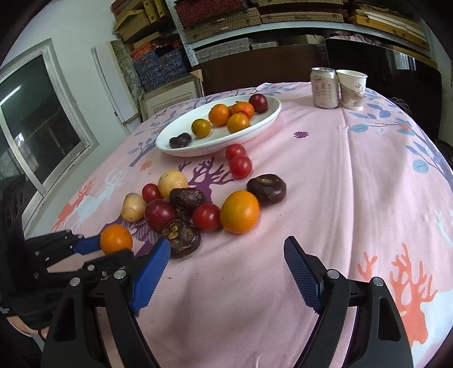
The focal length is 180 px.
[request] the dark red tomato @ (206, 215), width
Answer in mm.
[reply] roughly 27 mm
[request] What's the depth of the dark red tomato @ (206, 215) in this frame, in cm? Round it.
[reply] That's 16 cm.
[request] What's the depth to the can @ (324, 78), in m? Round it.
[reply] Approximately 0.26 m.
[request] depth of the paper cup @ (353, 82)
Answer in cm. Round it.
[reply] 23 cm, roughly.
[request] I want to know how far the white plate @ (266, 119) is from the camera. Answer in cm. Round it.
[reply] Somewhere near 23 cm.
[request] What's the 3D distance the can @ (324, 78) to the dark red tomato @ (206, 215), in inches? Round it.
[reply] Roughly 14 in.
